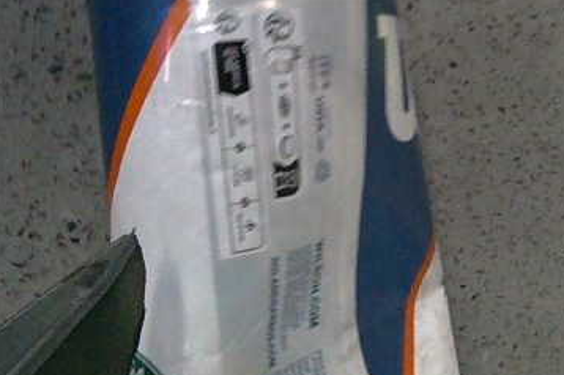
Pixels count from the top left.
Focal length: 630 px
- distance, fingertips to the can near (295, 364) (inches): 1.6
